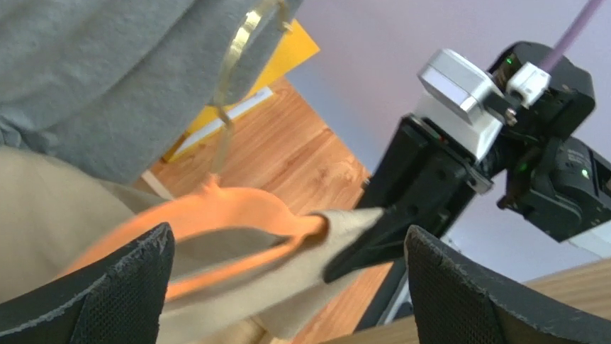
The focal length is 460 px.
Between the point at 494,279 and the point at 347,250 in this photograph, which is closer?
the point at 494,279

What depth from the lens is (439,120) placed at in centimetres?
32.1

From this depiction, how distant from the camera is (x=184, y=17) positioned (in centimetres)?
36.4

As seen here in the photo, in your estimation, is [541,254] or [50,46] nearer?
[50,46]

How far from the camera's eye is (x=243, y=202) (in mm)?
208

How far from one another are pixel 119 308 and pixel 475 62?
744 mm

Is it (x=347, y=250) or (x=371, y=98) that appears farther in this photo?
(x=371, y=98)

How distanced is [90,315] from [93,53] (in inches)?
12.85

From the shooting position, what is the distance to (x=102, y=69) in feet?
1.22

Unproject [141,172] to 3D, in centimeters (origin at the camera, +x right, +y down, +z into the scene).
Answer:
(-17.4, 0.0, 48.1)

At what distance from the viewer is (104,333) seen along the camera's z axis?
9.3 cm

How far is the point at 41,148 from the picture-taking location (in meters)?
0.46

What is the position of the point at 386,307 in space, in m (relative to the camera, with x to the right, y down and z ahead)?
(0.137, 0.230, 0.782)

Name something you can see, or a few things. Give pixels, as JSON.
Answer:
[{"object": "hanger", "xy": [235, 209]}]

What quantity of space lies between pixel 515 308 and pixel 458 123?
9.61 inches

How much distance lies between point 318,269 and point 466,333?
0.22m

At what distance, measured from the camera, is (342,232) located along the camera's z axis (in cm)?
29.2

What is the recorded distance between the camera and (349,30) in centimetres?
82.2
